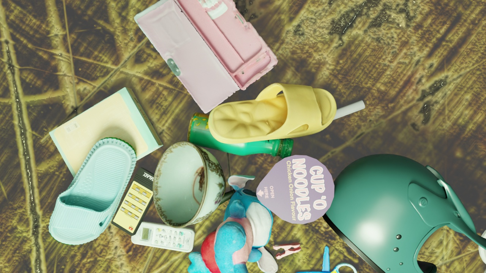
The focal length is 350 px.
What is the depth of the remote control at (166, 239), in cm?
74.1
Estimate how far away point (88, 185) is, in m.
0.665
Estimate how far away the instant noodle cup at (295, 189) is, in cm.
67.2
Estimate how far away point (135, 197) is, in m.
0.723
